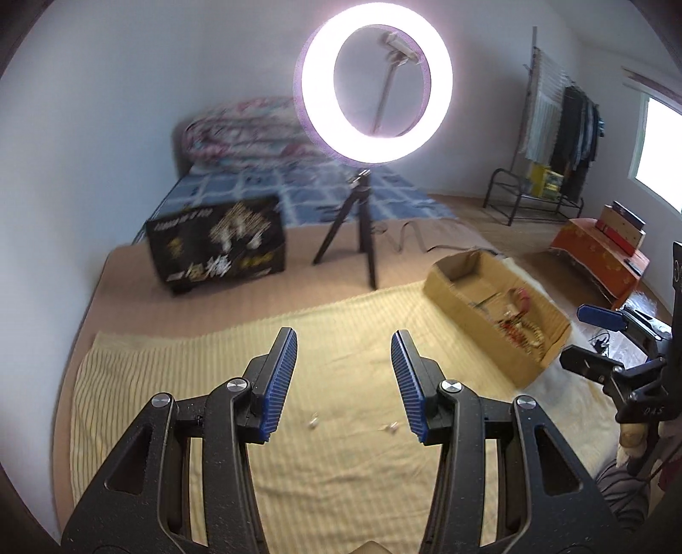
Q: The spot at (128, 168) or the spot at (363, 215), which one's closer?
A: the spot at (363, 215)
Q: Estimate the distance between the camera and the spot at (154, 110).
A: Roughly 58.9 centimetres.
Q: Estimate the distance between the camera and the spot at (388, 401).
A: Maybe 28.8 centimetres.
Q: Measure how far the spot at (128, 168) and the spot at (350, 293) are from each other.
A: 67.0 centimetres or so.
